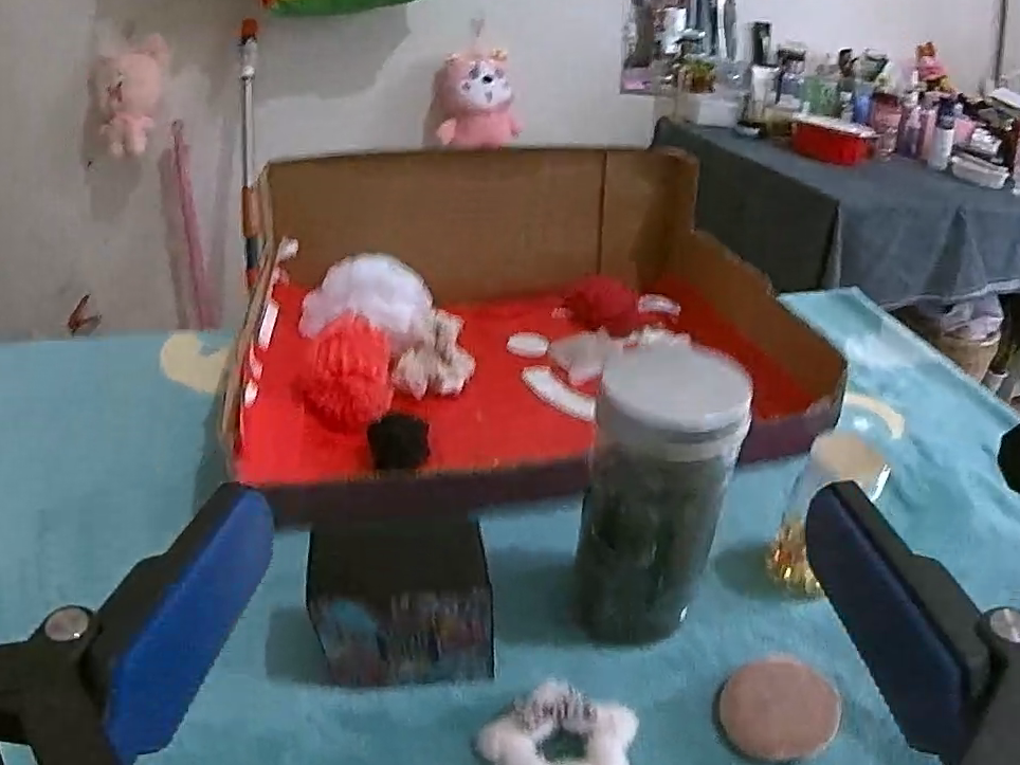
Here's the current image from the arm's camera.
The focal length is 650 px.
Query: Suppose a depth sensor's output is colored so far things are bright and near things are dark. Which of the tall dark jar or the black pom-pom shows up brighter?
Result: the black pom-pom
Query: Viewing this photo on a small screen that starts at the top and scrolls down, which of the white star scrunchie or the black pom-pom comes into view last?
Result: the white star scrunchie
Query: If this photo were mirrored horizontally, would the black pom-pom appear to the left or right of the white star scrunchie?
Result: right
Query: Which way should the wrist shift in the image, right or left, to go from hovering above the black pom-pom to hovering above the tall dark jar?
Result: right
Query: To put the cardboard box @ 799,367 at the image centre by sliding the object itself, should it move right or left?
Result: left
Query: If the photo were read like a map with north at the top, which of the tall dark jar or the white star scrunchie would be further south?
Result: the white star scrunchie
